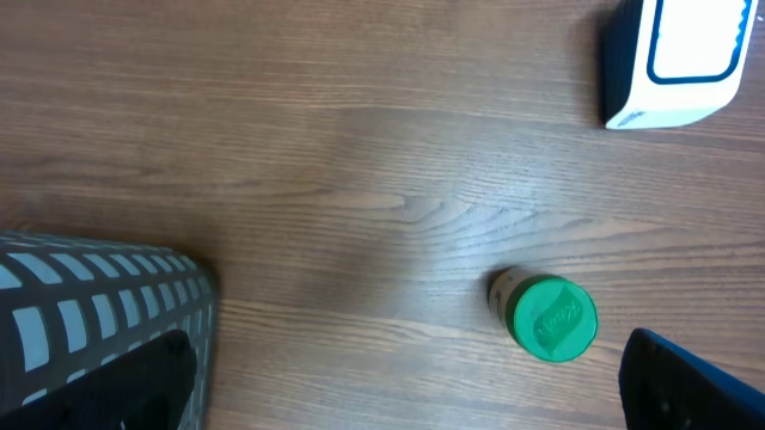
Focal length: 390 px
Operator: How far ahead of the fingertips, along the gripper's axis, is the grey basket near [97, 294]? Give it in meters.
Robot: 0.091 m or so.
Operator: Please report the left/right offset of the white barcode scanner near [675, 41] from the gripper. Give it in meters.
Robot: Close to 0.235 m right.
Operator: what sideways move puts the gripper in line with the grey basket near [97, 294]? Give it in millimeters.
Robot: 149 mm left, approximately.
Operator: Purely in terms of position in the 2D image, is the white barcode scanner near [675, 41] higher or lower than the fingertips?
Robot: In the 2D image, the white barcode scanner near [675, 41] appears higher than the fingertips.
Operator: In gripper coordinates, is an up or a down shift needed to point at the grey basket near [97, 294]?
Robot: Move down.
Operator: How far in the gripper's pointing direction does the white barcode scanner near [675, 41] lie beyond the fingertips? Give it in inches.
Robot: 10.6 in from the fingertips.
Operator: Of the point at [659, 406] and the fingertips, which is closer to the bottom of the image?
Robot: The point at [659, 406] is closer to the bottom edge than the fingertips.
